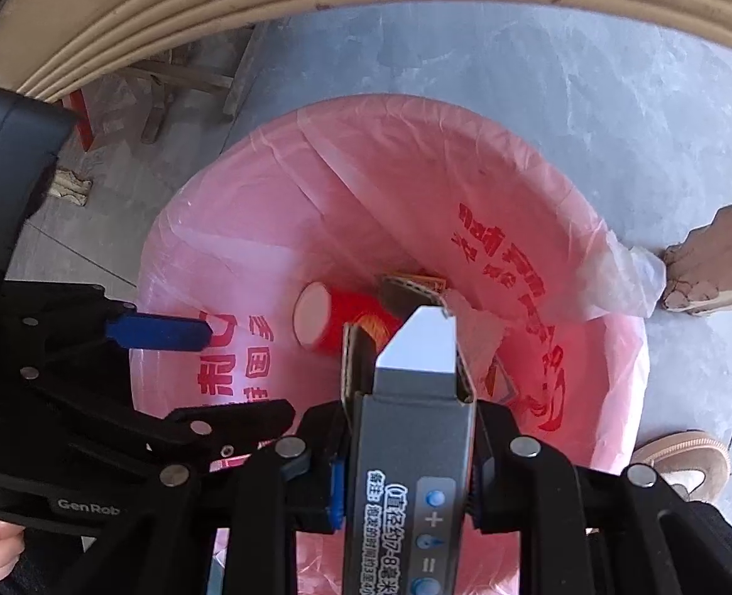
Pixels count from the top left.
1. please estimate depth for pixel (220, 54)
~65.8 cm
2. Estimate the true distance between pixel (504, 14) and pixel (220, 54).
~57.1 cm
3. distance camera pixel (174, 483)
~6.7 cm
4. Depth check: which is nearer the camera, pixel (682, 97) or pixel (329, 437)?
pixel (329, 437)
